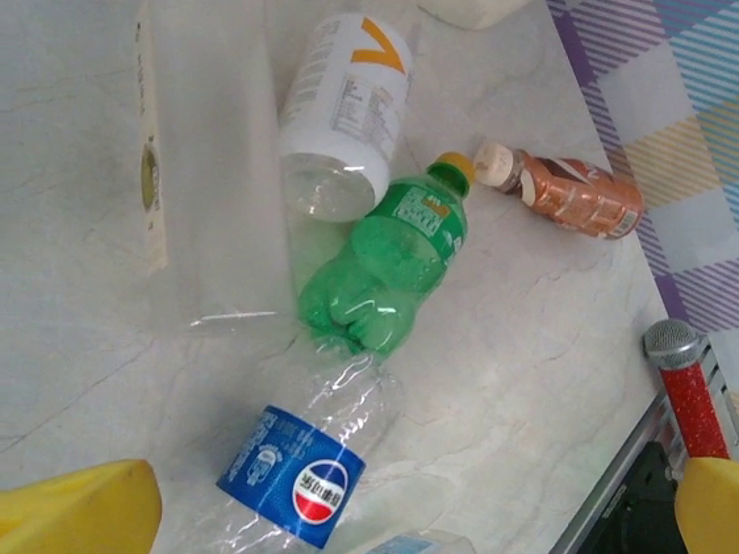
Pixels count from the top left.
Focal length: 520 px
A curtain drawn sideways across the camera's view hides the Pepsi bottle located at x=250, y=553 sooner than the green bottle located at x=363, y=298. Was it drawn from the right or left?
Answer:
Left
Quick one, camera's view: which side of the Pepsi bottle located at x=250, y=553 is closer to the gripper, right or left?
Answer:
Right
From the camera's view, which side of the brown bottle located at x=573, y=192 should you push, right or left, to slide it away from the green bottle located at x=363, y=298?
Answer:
Left
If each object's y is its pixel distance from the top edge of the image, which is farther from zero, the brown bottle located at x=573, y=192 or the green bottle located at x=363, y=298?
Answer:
The green bottle
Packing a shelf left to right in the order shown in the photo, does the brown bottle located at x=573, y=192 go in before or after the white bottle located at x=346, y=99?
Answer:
After
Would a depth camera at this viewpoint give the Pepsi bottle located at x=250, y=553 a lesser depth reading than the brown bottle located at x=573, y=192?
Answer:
Yes
